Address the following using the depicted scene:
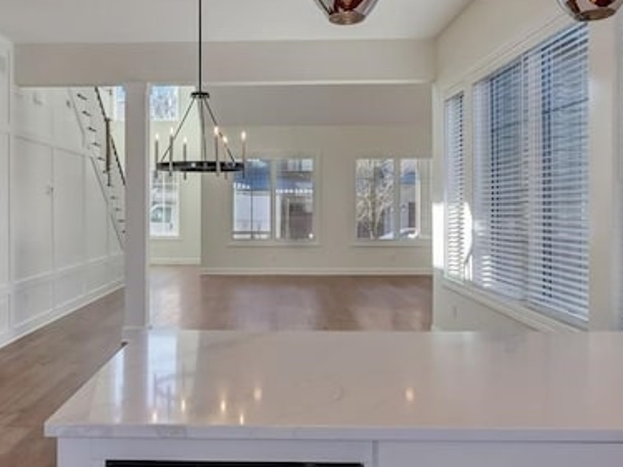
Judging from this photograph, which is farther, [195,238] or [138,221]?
[195,238]

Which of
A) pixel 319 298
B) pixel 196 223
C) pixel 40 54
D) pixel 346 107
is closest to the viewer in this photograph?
pixel 40 54

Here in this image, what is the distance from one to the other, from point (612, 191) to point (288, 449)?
2350 mm

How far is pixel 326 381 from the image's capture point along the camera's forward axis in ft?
4.74

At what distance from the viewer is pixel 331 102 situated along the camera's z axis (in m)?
10.6

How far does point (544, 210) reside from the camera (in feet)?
12.2

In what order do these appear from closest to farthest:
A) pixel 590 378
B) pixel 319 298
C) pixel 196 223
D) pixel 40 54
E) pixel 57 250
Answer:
1. pixel 590 378
2. pixel 40 54
3. pixel 57 250
4. pixel 319 298
5. pixel 196 223

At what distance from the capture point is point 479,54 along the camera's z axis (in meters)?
4.62

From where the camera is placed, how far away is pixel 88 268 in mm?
7765

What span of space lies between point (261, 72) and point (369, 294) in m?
4.46

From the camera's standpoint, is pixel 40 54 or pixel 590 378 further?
pixel 40 54

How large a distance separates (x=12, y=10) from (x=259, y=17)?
6.82 ft

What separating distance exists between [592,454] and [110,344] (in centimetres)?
501

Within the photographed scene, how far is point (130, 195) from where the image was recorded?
18.7 feet

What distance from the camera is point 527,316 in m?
3.89

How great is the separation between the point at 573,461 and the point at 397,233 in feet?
35.4

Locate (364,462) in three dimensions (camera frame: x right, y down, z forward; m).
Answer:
(0.10, 0.45, 1.17)

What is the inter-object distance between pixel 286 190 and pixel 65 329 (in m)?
6.42

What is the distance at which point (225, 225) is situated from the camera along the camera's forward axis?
11.6 meters

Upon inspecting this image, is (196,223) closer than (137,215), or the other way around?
(137,215)

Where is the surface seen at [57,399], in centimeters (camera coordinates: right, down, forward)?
(-178, 116, 389)

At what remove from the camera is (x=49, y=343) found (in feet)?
17.9

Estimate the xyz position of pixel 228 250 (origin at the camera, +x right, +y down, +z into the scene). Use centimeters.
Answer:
(-173, 33, 1163)
